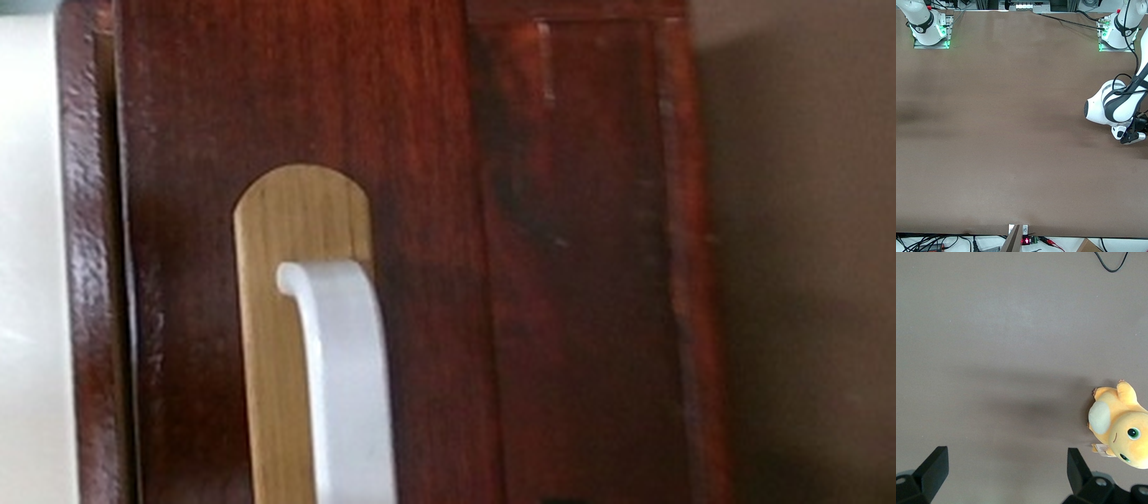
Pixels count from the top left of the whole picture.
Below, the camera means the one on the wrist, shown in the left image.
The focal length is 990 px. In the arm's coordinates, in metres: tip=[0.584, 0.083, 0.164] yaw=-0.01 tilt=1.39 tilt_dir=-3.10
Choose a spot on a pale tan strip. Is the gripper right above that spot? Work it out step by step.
Pale tan strip: at (278, 497)
Going straight down, the gripper lands at: (312, 463)
Error right in the picture: about -0.034 m
Error up in the picture: about -0.027 m
Picture right, in the arm's axes = (cos(yaw), sin(yaw)) = (cos(-0.01), sin(-0.01)) = (1.000, -0.010)
Picture up, in the arm's axes = (-sin(yaw), cos(yaw)) = (0.010, 1.000)
Move = error right * picture right + error up * picture up = -0.034 * (1.000, -0.010) + (-0.027) * (0.010, 1.000) = (-0.034, -0.027) m
Target = tip + move = (0.584, 0.083) + (-0.034, -0.027) = (0.550, 0.056) m
Distance to move = sqrt((-0.034)^2 + (-0.027)^2) = 0.043 m
Lined up (within 0.02 m)? 0.043 >= 0.02, so no
